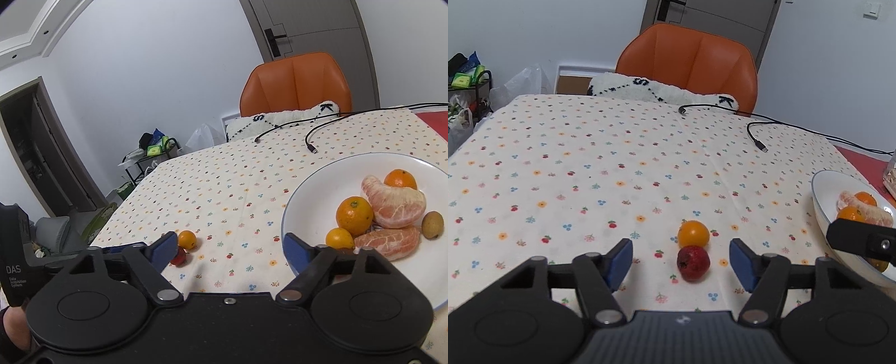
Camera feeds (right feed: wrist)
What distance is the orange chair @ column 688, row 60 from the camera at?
805 millimeters
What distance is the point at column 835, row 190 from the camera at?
296 millimeters
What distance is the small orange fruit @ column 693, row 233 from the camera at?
187 millimeters
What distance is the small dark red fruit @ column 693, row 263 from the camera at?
167 millimeters
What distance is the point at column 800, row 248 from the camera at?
223 millimeters
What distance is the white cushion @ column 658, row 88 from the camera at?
741 millimeters
